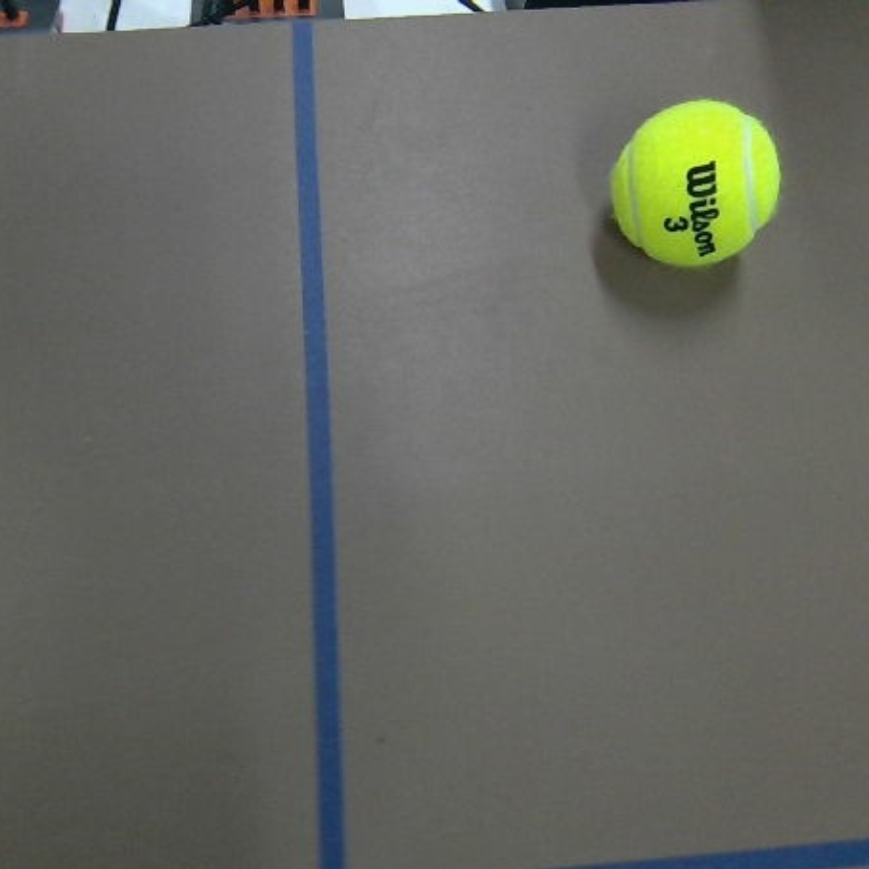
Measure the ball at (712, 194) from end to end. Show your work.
Real span ≈ 6.5 cm
Endpoints: (632, 136), (759, 228)
Span in the image = √((759 − 632)² + (228 − 136)²) = 157 px
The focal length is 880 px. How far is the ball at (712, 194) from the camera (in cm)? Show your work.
Depth = focal length × real span / span in the image = 880 × 6.5 / 157 = 36.4 cm
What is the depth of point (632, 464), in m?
0.369
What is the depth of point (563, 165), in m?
0.404
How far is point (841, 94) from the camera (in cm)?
42.1
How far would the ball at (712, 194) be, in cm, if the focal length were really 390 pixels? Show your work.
Depth = focal length × real span / span in the image = 390 × 6.5 / 157 = 16.1 cm
